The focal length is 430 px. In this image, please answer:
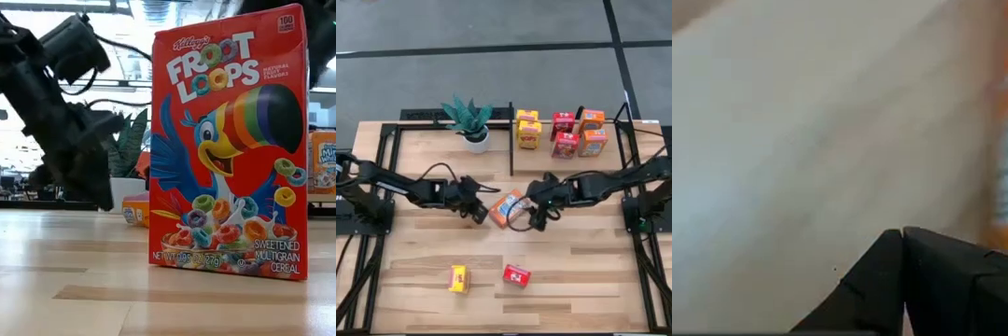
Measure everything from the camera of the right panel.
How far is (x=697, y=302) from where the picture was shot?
0.352 ft

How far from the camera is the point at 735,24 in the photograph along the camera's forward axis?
13.2 centimetres

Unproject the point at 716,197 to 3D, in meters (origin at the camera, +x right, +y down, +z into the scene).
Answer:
(-0.033, 0.008, 0.116)

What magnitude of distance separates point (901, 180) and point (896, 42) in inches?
1.95

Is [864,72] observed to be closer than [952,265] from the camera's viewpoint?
No

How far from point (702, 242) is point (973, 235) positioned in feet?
0.27

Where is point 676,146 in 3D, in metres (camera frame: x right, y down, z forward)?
(-0.044, -0.006, 0.117)

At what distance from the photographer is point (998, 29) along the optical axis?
0.530 feet

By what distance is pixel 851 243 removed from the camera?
123 mm

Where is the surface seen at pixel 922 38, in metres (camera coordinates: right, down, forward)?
(0.030, -0.046, 0.151)

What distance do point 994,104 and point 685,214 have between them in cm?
10.9

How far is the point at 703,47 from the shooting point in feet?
0.42

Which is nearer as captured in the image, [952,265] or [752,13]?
[952,265]

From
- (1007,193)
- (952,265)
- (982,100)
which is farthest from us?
(982,100)

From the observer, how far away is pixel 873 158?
0.13 meters

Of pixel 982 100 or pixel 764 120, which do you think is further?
pixel 982 100

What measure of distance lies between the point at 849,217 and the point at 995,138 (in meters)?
0.06

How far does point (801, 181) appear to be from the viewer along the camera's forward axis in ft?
0.41

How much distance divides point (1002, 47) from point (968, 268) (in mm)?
109

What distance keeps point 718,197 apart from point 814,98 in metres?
0.04

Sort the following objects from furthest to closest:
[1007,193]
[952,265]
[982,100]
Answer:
1. [982,100]
2. [1007,193]
3. [952,265]

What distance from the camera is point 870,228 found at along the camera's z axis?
12.6 centimetres

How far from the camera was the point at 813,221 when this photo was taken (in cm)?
12.1
